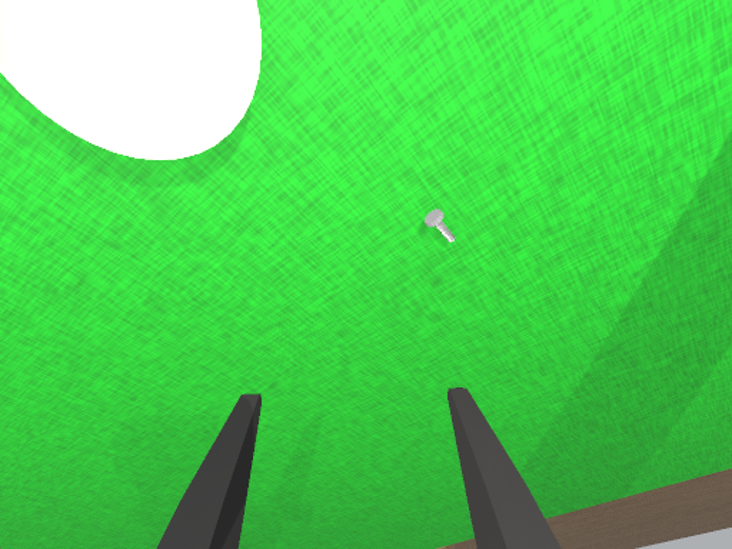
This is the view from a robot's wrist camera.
Point (116,402) vs the bowl located at (135,69): how much deeper into the scene is the first?
a) 0.126 m
b) 0.202 m
c) 0.079 m
b) 0.202 m
Point (445,456) vs the bolt located at (435,219): how much deeper into the scene is the first?
a) 0.467 m
b) 0.247 m
c) 0.131 m
d) 0.883 m
b) 0.247 m
Point (601,273) vs point (329,45): how much deeper into the scene is the first?
a) 1.041 m
b) 0.231 m
c) 0.491 m
d) 0.109 m
d) 0.109 m
Point (628,330) vs point (225,426): how much deeper into the scene is the first?
a) 0.483 m
b) 0.239 m
b) 0.239 m
I want to know how far point (46,498) is from the camera.
a) 0.555 m
b) 1.024 m
c) 0.300 m
d) 1.892 m
a) 0.555 m
